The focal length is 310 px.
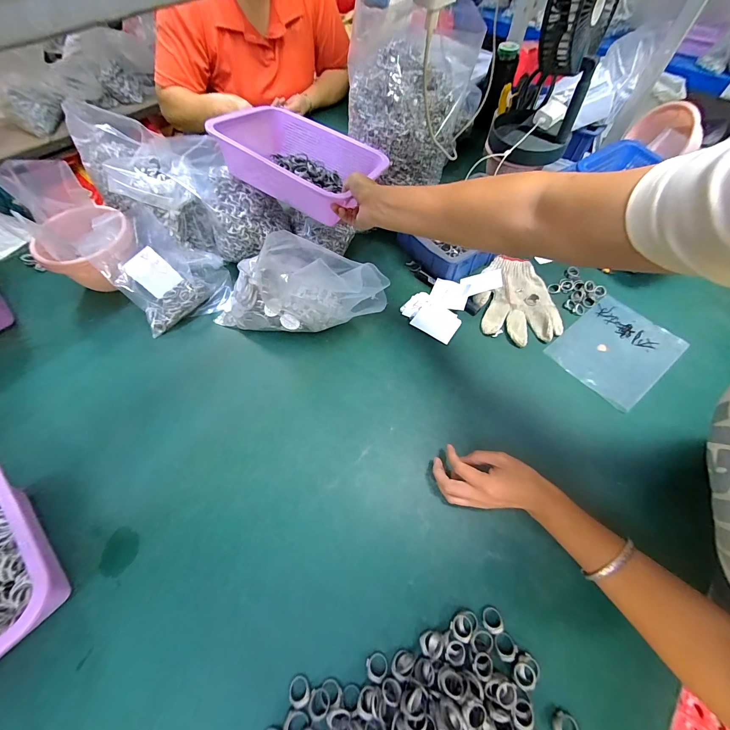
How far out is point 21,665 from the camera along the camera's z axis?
0.331m

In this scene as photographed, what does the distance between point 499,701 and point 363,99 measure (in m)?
0.859

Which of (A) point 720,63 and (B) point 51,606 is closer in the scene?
(B) point 51,606

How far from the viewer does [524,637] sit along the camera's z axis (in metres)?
0.347

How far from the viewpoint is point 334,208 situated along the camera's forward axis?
0.472m

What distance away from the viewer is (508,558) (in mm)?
384

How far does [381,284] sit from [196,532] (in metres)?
0.419

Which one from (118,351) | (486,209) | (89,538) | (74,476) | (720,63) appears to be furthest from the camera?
(720,63)

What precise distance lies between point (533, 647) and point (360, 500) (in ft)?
0.802

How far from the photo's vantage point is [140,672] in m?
0.344

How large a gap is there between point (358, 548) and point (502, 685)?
0.192 metres

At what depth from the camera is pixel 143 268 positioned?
1.780ft

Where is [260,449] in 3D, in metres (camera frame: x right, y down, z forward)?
(-0.155, 0.126, 0.463)

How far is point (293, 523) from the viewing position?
0.409 metres

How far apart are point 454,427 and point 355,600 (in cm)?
25.6

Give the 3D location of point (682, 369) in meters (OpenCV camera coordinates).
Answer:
(0.516, 0.007, 0.506)

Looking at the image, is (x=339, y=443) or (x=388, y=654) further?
(x=339, y=443)

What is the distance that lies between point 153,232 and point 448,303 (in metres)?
0.568

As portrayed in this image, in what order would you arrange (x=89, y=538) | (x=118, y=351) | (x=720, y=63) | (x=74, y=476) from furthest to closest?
(x=720, y=63)
(x=118, y=351)
(x=74, y=476)
(x=89, y=538)

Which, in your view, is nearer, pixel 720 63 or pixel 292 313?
pixel 292 313

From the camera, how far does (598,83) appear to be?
0.691 m

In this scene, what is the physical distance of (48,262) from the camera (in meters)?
0.508

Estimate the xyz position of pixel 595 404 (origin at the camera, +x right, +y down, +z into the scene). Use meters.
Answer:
(0.355, 0.061, 0.479)
